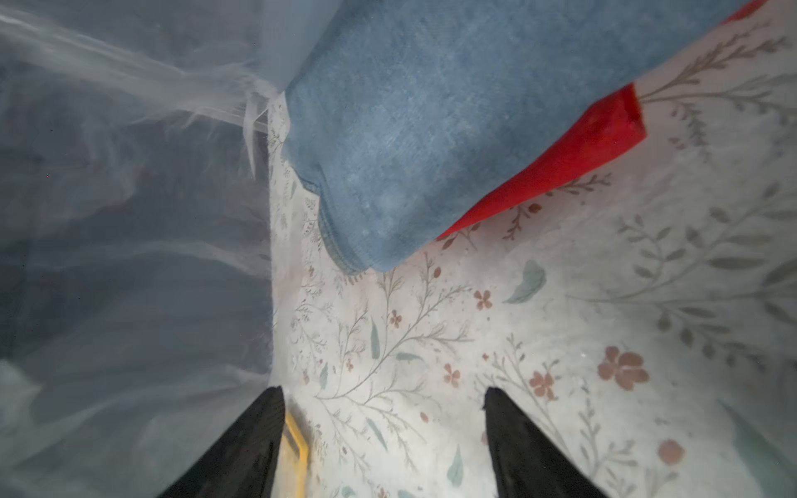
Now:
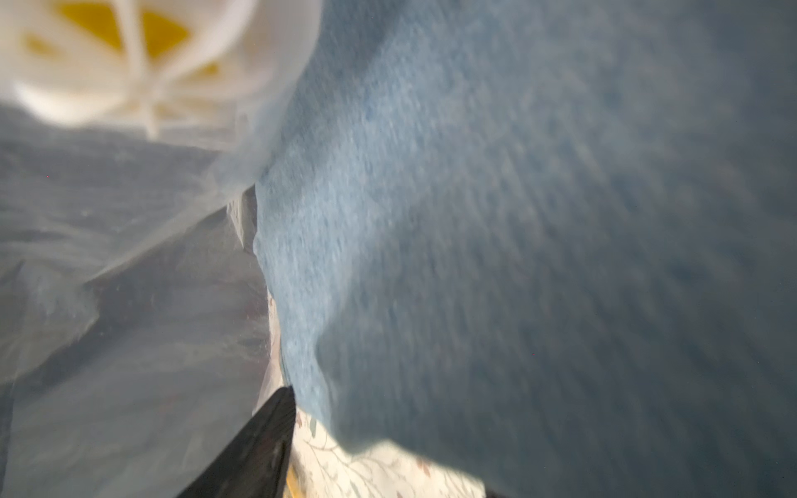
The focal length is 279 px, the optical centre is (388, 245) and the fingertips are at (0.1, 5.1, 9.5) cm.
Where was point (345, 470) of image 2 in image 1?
[361, 409]
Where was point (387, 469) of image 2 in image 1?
[410, 395]
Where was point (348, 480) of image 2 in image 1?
[363, 419]
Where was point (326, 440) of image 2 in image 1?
[339, 386]
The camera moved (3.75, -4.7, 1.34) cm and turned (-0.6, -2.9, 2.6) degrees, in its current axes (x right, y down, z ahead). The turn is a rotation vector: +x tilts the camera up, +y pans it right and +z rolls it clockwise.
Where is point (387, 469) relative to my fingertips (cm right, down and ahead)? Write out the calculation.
In image 1: (410, 395)
Lens distortion: small
With the camera's turn undone = (410, 395) rotated by (0.6, 2.9, -2.6) degrees = (431, 391)
Disparity in y = 391 - 469 = -78 px
Pixels from centre = 391 - 245 = 146 px
Depth = (focal length · move down - pixels from centre · move ahead) / disparity = (279 · (-4.7) - 146 · 1.34) / (-78) = (-1311.3 - 195.64) / (-78) = -1506.94 / (-78) = 19.3 cm
Right of the camera ≈ -0.1 cm
Down from the camera ≈ 14.4 cm
From the fingertips = (right, down, depth) - fingertips = (-0.1, 14.4, 19.3) - (0.1, 5.1, 9.5) = (-0.2, 9.3, 9.8) cm
Between the fingers? no
